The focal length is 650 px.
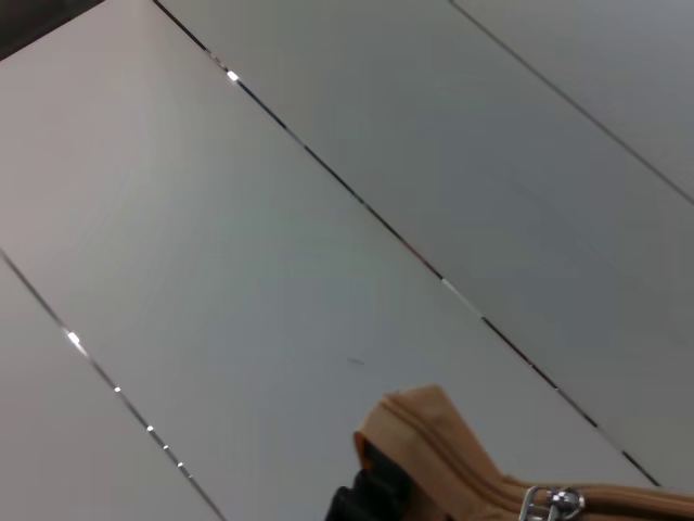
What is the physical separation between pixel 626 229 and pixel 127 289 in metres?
0.603

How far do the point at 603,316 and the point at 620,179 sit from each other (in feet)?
0.604

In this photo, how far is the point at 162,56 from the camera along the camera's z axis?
98.6 cm

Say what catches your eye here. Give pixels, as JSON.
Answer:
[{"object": "tan zipper", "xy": [457, 462]}]

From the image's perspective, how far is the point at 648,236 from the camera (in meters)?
0.543

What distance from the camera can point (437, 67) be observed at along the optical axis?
2.012ft

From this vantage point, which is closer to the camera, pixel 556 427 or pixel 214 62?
pixel 556 427

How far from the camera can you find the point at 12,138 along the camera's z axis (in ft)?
3.038

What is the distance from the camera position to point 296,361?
829 millimetres

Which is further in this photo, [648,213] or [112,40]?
[112,40]

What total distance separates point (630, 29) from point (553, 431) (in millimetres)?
527

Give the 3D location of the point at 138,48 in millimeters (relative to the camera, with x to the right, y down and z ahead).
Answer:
(-322, -319, 989)

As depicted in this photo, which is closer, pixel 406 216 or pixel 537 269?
pixel 537 269

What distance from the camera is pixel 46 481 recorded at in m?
0.763

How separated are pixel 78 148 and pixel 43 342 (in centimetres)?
27.9

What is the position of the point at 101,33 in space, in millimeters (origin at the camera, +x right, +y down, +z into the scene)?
(-379, -344, 995)

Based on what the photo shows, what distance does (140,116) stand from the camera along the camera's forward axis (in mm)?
949

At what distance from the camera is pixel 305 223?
0.901 meters
